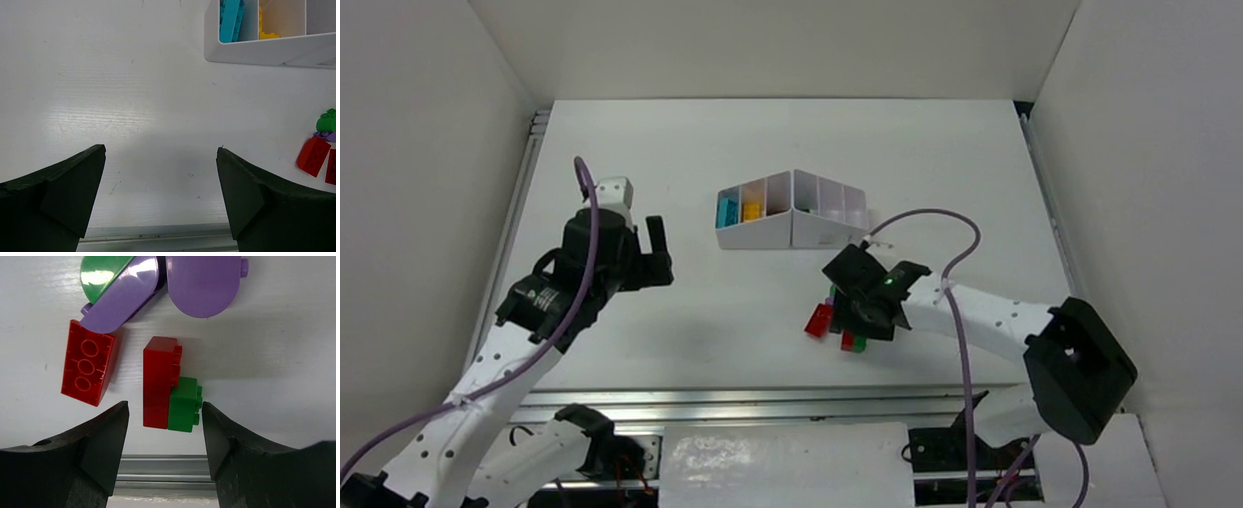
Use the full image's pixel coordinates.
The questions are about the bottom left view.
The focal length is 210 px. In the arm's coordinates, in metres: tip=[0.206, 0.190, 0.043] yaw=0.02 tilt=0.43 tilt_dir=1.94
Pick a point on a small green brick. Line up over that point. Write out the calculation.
Small green brick: at (184, 405)
Where the gripper would land: (164, 406)
Error right in the picture: about 0.014 m
Error up in the picture: about 0.002 m
Picture right, in the arm's axes = (cos(yaw), sin(yaw)) = (cos(0.02), sin(0.02)) = (1.000, 0.020)
Picture up, in the arm's axes = (-sin(yaw), cos(yaw)) = (-0.020, 1.000)
Move = error right * picture right + error up * picture up = 0.014 * (1.000, 0.020) + 0.002 * (-0.020, 1.000) = (0.014, 0.002) m
Target = tip + move = (0.206, 0.190) + (0.014, 0.002) = (0.220, 0.192) m
Distance to move = sqrt(0.014^2 + 0.002^2) = 0.014 m
Lined up before moving (within 0.02 m)? 0.014 < 0.02, so yes
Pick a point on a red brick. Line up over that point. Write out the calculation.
Red brick: at (160, 379)
Where the gripper would land: (164, 406)
Error right in the picture: about -0.003 m
Error up in the picture: about 0.022 m
Picture right, in the arm's axes = (cos(yaw), sin(yaw)) = (cos(0.02), sin(0.02)) = (1.000, 0.020)
Picture up, in the arm's axes = (-sin(yaw), cos(yaw)) = (-0.020, 1.000)
Move = error right * picture right + error up * picture up = -0.003 * (1.000, 0.020) + 0.022 * (-0.020, 1.000) = (-0.003, 0.022) m
Target = tip + move = (0.206, 0.190) + (-0.003, 0.022) = (0.203, 0.212) m
Distance to move = sqrt((-0.003)^2 + 0.022^2) = 0.022 m
Lined up before moving (within 0.02 m)? 0.022 >= 0.02, so no
